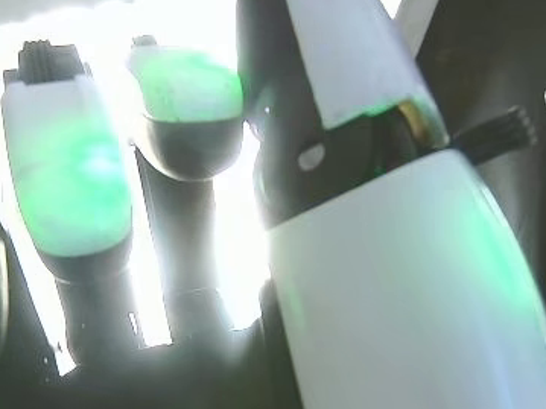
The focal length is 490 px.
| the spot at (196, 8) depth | 15 in |
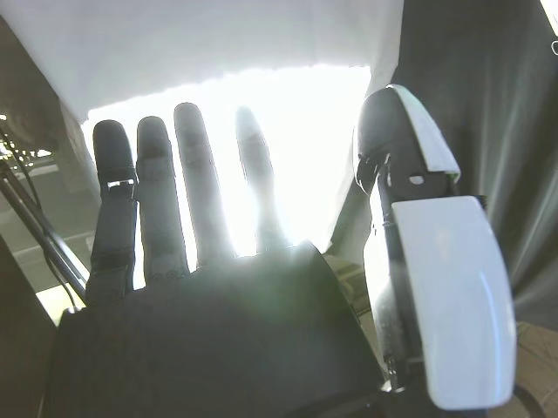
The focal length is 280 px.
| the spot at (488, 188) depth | 22 in |
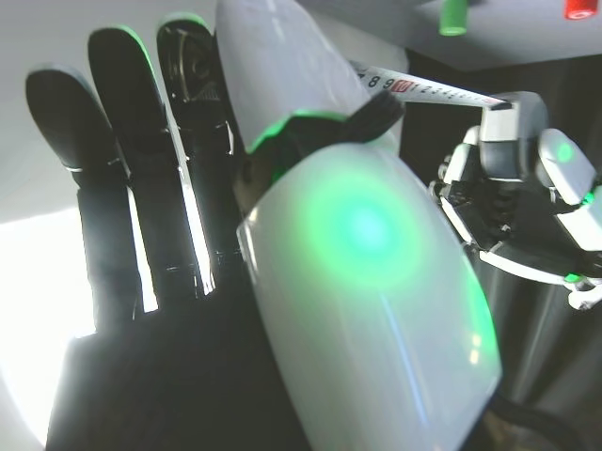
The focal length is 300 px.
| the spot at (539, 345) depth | 20 in |
